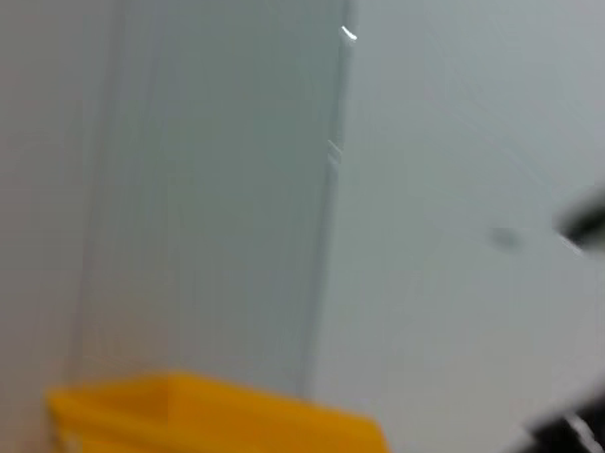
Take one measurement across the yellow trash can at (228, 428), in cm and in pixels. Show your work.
True size ~ 21.9 cm
Endpoints: (55, 428), (377, 428)
Size in pixels = 377 - 55 = 322 px
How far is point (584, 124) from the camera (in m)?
0.81
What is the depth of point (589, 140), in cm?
81.2
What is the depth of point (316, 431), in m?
0.58
